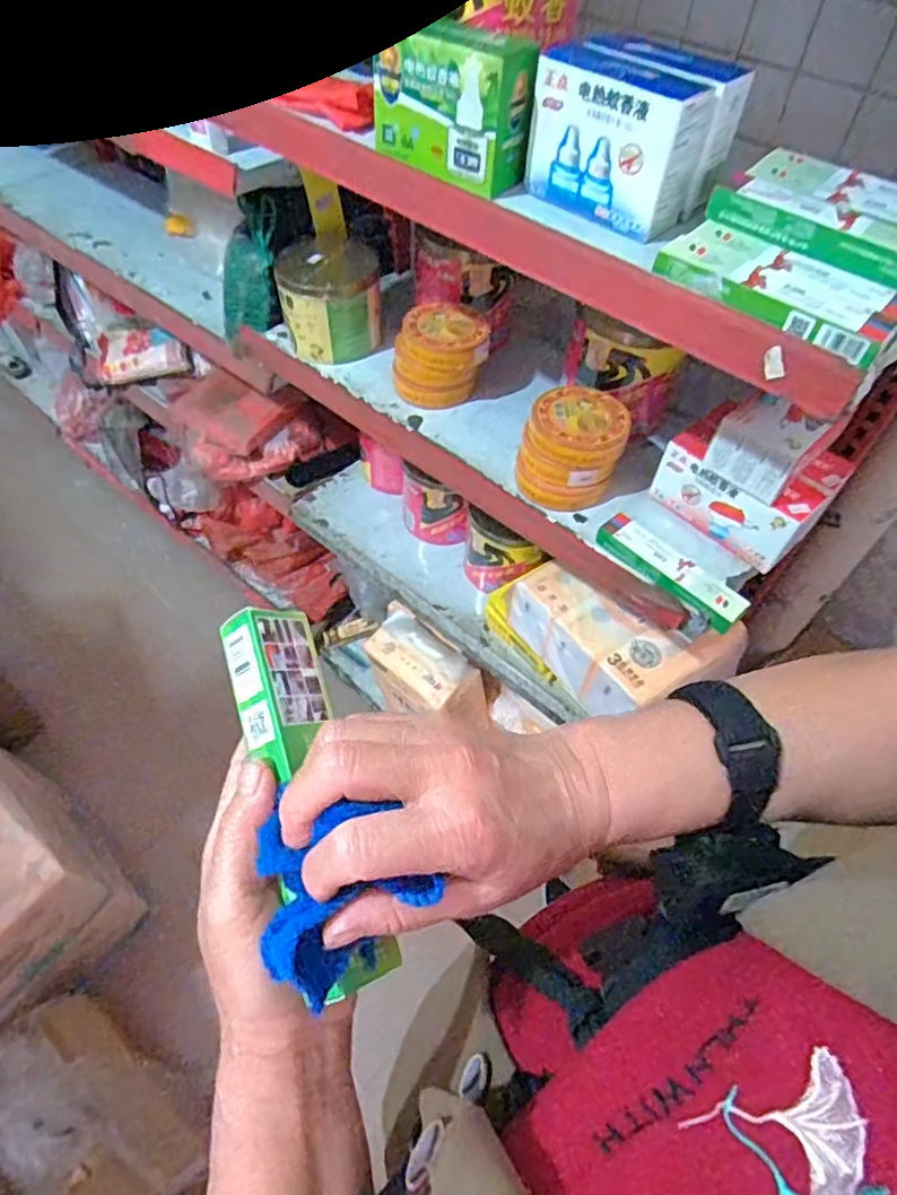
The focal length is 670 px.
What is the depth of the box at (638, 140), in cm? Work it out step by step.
Edges: (533, 92), (731, 148)
Real span: about 17.2 cm
Span in pixels = sqrt((731 - 533)^2 + (148 - 92)^2) = 206 px
Depth = focal length * real span / span in pixels = 670 * 17.2 / 206 = 55.9 cm
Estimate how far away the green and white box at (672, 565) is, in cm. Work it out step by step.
Edges: (597, 531), (732, 626)
Real span: about 17.6 cm
Span in pixels = sqrt((732 - 597)^2 + (626 - 531)^2) = 165 px
Depth = focal length * real span / span in pixels = 670 * 17.6 / 165 = 71.5 cm
